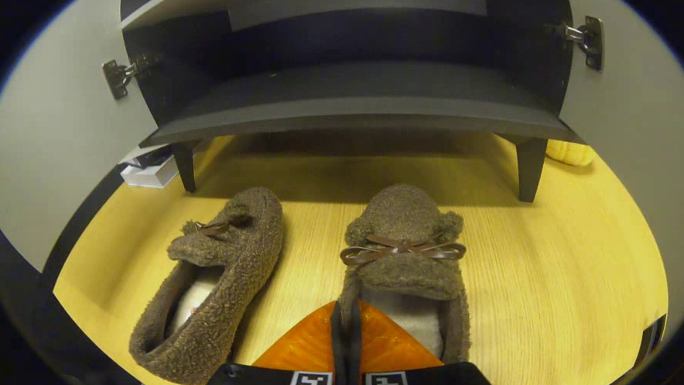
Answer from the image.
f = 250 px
I'd like to know which is nearer the camera: the spot at pixel (396, 213) or the spot at pixel (348, 349).
Answer: the spot at pixel (348, 349)
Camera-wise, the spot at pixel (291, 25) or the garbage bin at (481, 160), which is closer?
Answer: not in this picture
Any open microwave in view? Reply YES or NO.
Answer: NO
Point to the shoe cabinet.
Answer: (353, 98)
